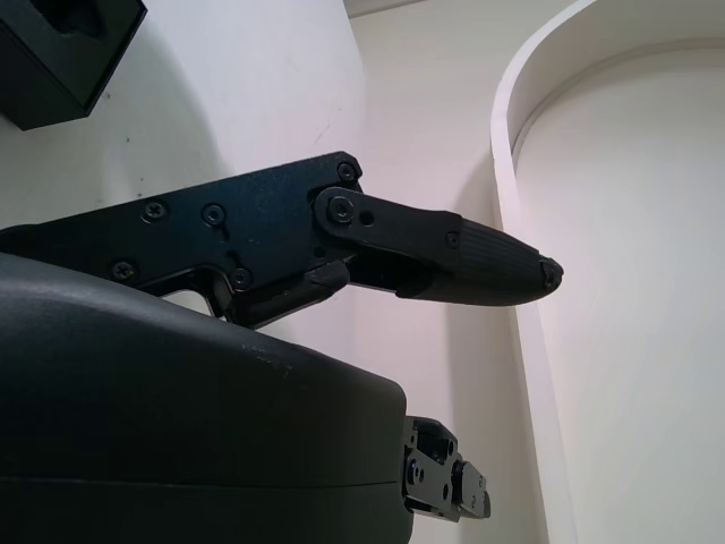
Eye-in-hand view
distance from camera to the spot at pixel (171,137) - 30.8 centimeters
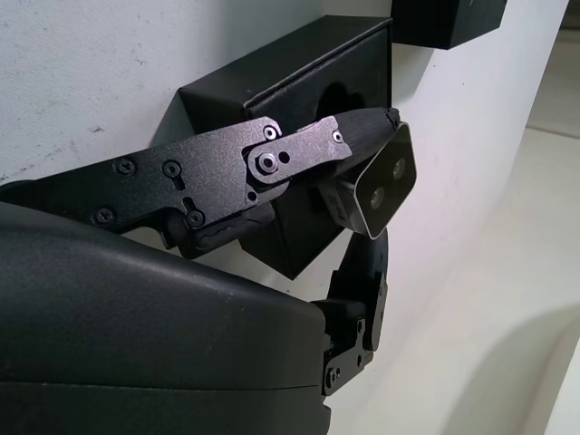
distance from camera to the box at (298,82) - 12.1 centimeters
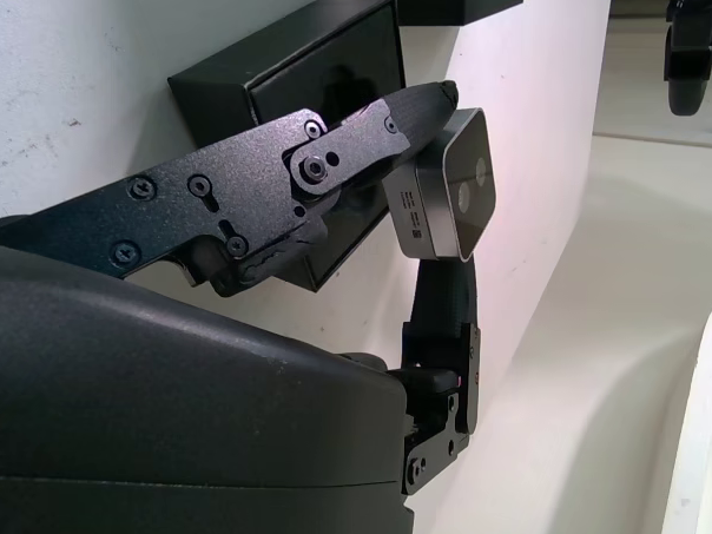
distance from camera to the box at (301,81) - 15.1 centimeters
